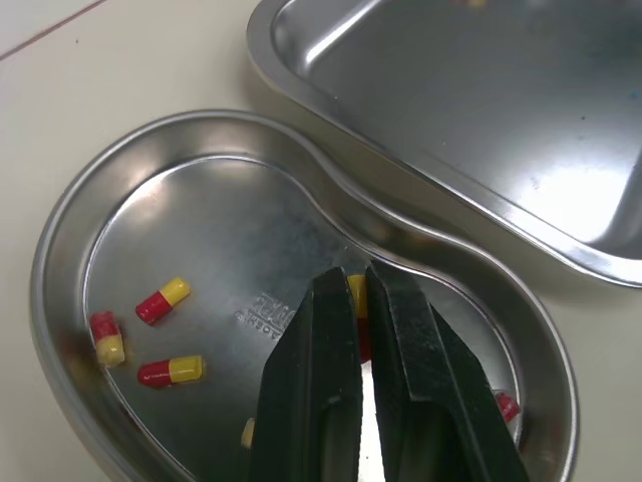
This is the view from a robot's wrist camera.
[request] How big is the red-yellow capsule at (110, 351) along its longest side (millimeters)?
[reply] 18 mm
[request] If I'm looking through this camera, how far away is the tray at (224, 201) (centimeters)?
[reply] 15.6 cm
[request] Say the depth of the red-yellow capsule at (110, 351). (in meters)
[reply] 0.125 m
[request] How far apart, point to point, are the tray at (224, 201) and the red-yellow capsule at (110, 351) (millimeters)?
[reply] 67 mm
